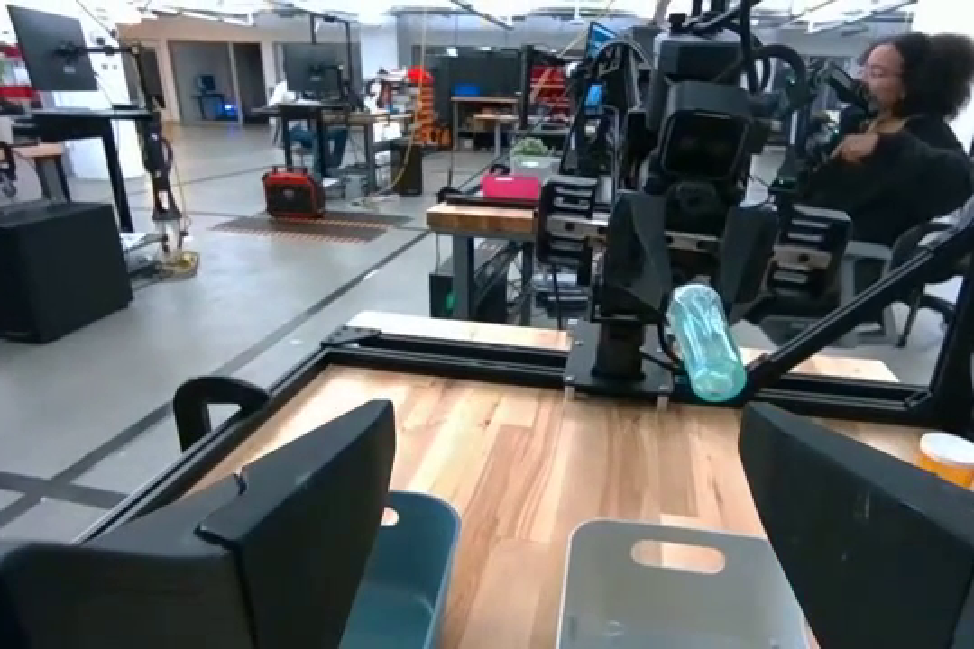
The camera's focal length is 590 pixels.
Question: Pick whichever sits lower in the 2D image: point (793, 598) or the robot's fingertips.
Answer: point (793, 598)

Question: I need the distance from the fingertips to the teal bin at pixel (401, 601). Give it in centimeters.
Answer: 35.3

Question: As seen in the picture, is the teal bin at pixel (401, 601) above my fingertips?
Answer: no

